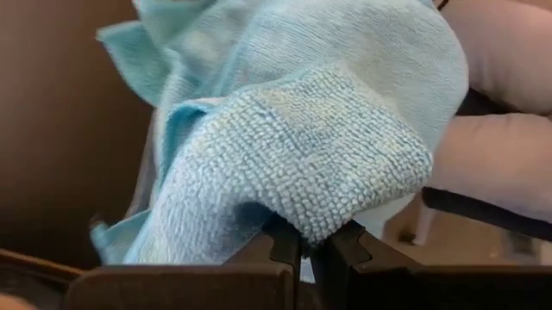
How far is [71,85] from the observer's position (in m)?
0.268

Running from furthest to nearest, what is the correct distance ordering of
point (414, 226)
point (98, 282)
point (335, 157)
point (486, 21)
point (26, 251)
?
point (414, 226)
point (486, 21)
point (26, 251)
point (335, 157)
point (98, 282)

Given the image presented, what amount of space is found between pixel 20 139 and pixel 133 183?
11.1 centimetres

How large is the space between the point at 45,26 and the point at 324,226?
1.128 ft

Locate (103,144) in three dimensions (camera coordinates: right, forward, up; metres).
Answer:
(-0.167, 0.266, 0.013)

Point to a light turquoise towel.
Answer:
(301,164)

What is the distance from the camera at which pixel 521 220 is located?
57.6 cm

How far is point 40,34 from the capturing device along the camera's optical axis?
27.0 centimetres

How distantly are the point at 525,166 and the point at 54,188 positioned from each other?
0.706 metres

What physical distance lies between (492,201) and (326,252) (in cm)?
64.0

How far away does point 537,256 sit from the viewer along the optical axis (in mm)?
599

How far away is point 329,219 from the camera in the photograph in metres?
0.080

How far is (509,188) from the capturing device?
517mm

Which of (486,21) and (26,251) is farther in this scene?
(486,21)

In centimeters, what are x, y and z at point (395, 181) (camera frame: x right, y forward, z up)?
(3.7, 8.8, -0.7)

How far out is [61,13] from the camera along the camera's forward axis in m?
0.275

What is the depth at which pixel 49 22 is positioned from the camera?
0.272 metres

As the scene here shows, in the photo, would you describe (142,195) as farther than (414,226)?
No
